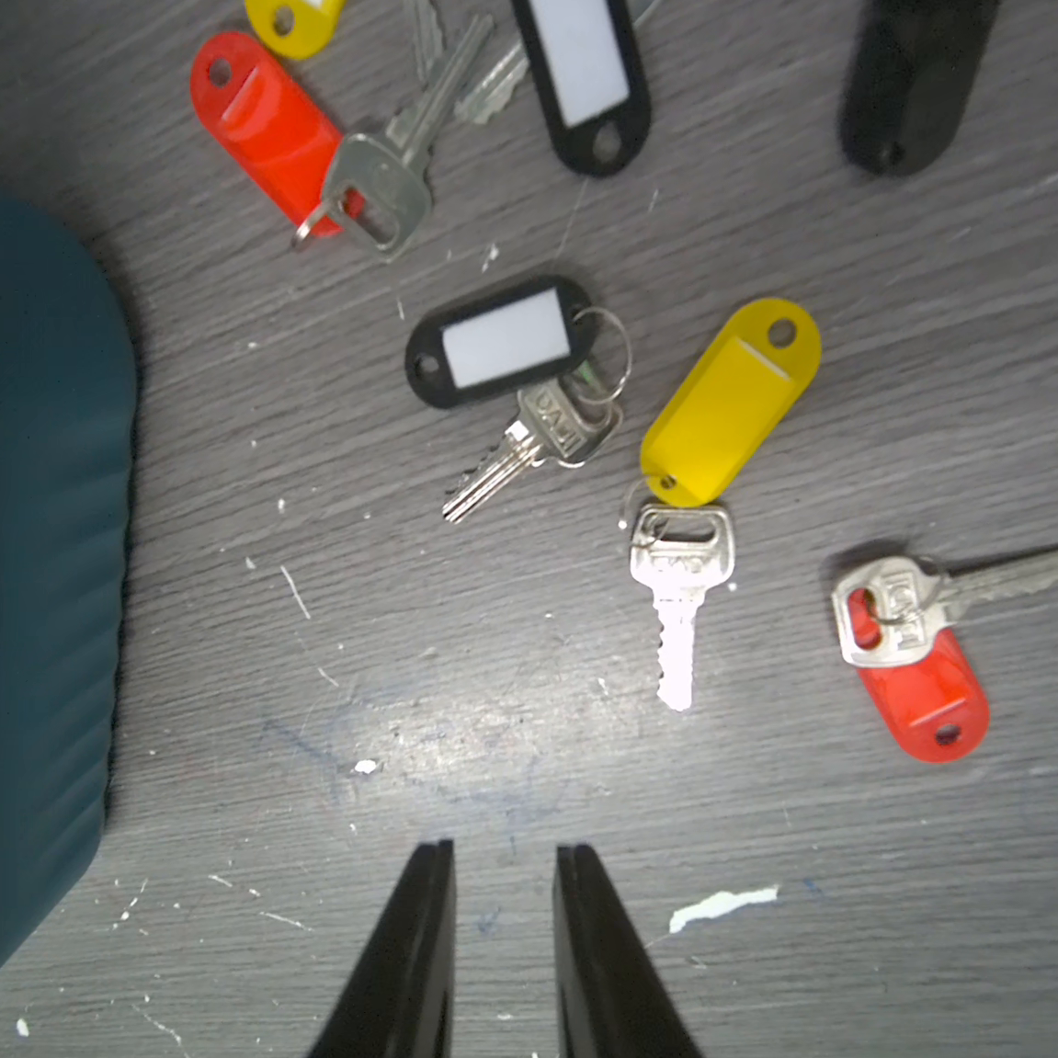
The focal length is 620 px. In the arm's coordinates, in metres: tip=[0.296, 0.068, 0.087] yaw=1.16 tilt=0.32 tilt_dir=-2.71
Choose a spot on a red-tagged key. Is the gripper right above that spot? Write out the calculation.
Red-tagged key: at (263, 116)
Going straight down, the gripper lands at: (598, 644)
Offset right in the image ~ -0.083 m
Offset up in the image ~ 0.122 m
Image right, in the arm's axes = (cos(yaw), sin(yaw)) = (cos(1.16), sin(1.16)) = (0.399, 0.917)
Image up, in the arm's axes = (-sin(yaw), cos(yaw)) = (-0.917, 0.399)
Move = offset right * image right + offset up * image up = -0.083 * (0.399, 0.917) + 0.122 * (-0.917, 0.399) = (-0.145, -0.027) m
New position = tip + move = (0.296, 0.068) + (-0.145, -0.027) = (0.151, 0.041) m
Distance to move = sqrt((-0.145)**2 + (-0.027)**2) = 0.147 m
Lined up (within 0.02 m)? 0.147 >= 0.02, so no
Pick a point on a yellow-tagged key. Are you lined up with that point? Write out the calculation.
Yellow-tagged key: at (753, 372)
Going straight down, the gripper lands at: (598, 644)
Offset right in the image ~ 0.034 m
Offset up in the image ~ 0.068 m
Image right, in the arm's axes = (cos(yaw), sin(yaw)) = (cos(1.16), sin(1.16)) = (0.399, 0.917)
Image up, in the arm's axes = (-sin(yaw), cos(yaw)) = (-0.917, 0.399)
Move = offset right * image right + offset up * image up = 0.034 * (0.399, 0.917) + 0.068 * (-0.917, 0.399) = (-0.049, 0.058) m
New position = tip + move = (0.296, 0.068) + (-0.049, 0.058) = (0.247, 0.126) m
Distance to move = sqrt((-0.049)**2 + 0.058**2) = 0.076 m
Lined up (within 0.02 m)? 0.076 >= 0.02, so no
